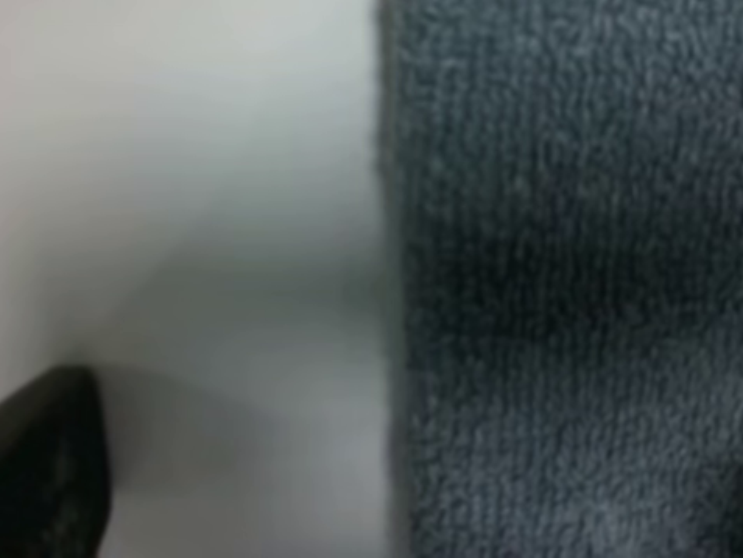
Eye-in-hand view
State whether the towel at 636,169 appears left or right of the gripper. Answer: Right
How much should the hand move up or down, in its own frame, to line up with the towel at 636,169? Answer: Up: 1.4 inches
